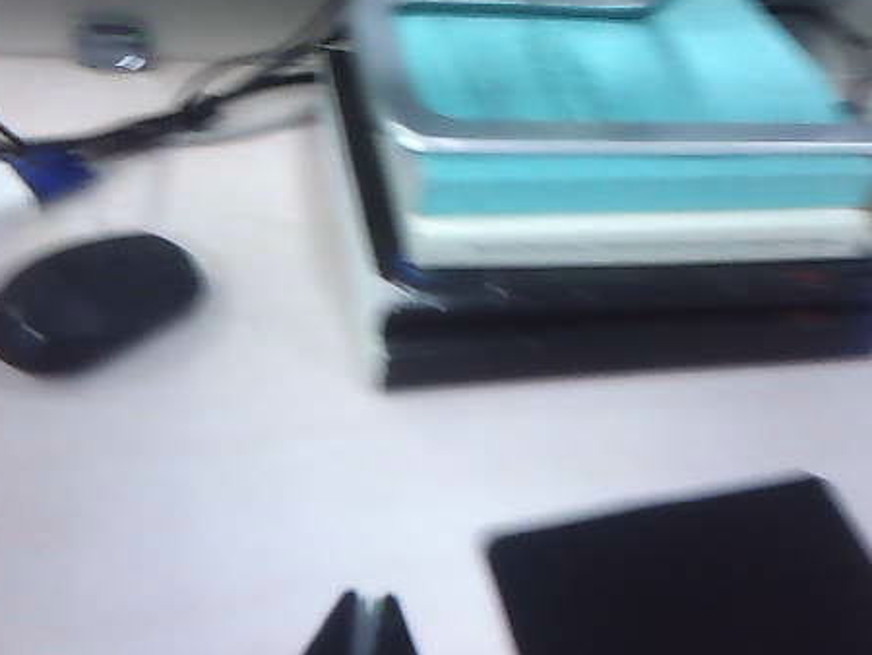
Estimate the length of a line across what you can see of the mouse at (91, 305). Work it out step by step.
Actual size ≈ 5.8 cm
Edge pixels: (63, 248), (117, 357)
Size in the image = √((117 - 63)² + (357 - 248)²) = 122 px
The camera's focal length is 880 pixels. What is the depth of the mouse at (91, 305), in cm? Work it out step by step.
Distance from the camera = focal length · actual size / size in the image = 880 · 5.8 / 122 = 41.8 cm
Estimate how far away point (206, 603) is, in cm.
33.7
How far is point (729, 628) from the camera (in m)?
0.366
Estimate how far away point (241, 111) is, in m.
0.551
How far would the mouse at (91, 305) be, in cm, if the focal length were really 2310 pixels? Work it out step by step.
Distance from the camera = focal length · actual size / size in the image = 2310 · 5.8 / 122 = 109.8 cm
